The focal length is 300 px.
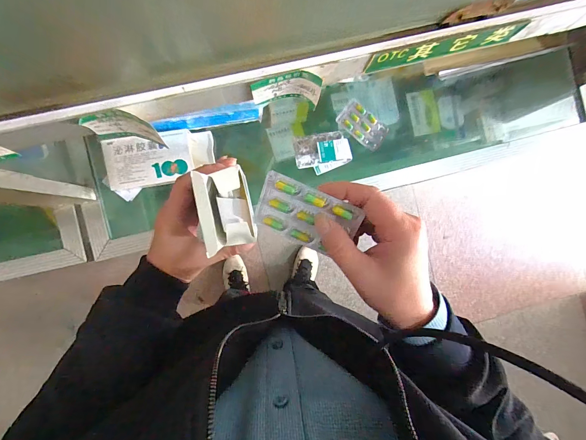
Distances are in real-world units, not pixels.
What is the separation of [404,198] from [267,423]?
1.350 meters

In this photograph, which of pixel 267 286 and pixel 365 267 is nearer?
pixel 365 267

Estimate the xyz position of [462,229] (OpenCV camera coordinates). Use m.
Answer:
(0.831, 0.049, 1.453)

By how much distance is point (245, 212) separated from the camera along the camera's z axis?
306 millimetres

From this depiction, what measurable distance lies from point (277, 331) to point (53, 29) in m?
0.386

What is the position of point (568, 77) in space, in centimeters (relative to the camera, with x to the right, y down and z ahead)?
(56.1, -28.9, 60.3)

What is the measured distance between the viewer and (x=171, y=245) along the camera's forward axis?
317 mm

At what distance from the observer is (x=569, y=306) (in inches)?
64.42

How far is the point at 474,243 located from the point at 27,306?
205.3 cm

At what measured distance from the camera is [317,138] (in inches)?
20.89

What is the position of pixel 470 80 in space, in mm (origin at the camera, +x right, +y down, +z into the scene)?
(451, -355, 752)

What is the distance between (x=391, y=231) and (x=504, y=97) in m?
0.724

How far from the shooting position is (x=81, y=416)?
0.275 meters

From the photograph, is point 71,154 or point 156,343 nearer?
point 156,343

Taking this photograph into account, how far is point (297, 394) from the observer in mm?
242

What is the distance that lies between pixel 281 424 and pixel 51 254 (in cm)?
53.5

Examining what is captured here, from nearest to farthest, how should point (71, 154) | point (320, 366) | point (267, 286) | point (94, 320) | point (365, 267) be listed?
point (365, 267)
point (320, 366)
point (94, 320)
point (71, 154)
point (267, 286)

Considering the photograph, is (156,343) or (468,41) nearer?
(468,41)

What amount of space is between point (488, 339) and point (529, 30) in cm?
176.3

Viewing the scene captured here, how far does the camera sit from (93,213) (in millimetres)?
507

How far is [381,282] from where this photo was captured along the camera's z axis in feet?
0.778

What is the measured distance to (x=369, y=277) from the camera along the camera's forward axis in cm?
23.9

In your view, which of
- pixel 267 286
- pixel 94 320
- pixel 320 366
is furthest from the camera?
pixel 267 286
